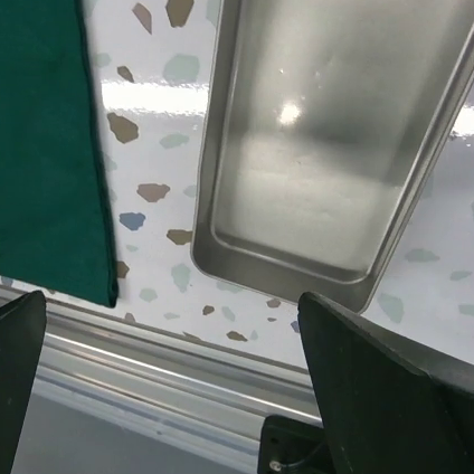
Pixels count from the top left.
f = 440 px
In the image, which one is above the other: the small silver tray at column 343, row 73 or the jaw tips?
The small silver tray at column 343, row 73
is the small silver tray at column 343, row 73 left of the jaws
No
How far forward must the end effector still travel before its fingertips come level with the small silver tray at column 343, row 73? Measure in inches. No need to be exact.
3in
